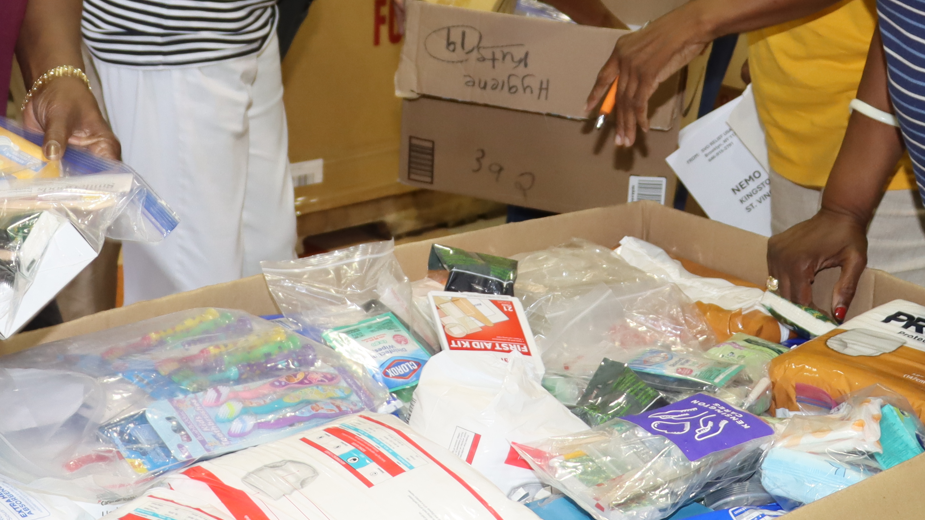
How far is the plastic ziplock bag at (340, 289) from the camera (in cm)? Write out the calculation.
Endpoints: (261, 270), (422, 306)
True span ~ 14.2 cm
Span in pixels = sqrt((422 - 261)**2 + (306 - 270)**2) = 165 px
Focal length ~ 1740 px
Depth = focal length * true span / span in pixels = 1740 * 14.2 / 165 = 149.7 cm
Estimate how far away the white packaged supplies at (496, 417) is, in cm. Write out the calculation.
Endpoints: (413, 400), (546, 490)
True span ~ 11.7 cm
Span in pixels = sqrt((546 - 413)**2 + (490 - 400)**2) = 161 px
Depth = focal length * true span / span in pixels = 1740 * 11.7 / 161 = 126.4 cm
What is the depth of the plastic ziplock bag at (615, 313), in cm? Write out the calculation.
Endpoints: (540, 353), (693, 304)
True span ~ 13.7 cm
Span in pixels = sqrt((693 - 540)**2 + (353 - 304)**2) = 161 px
Depth = focal length * true span / span in pixels = 1740 * 13.7 / 161 = 148.1 cm
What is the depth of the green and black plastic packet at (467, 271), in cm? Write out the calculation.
Endpoints: (427, 263), (514, 281)
True span ~ 7.8 cm
Span in pixels = sqrt((514 - 427)**2 + (281 - 263)**2) = 89 px
Depth = focal length * true span / span in pixels = 1740 * 7.8 / 89 = 152.5 cm
